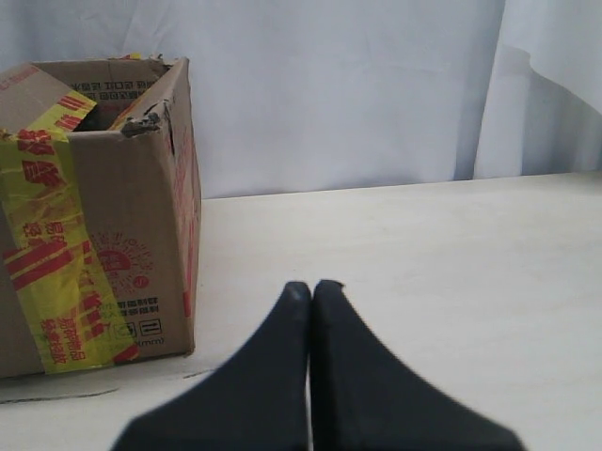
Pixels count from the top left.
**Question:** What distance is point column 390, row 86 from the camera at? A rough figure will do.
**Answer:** 637 millimeters or so.

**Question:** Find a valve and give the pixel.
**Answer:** I'd need a view that shows the valve, and this one doesn't.

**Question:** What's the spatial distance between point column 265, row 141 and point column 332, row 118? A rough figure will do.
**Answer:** ~98 millimeters

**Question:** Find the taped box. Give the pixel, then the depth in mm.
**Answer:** column 94, row 216, 305 millimeters

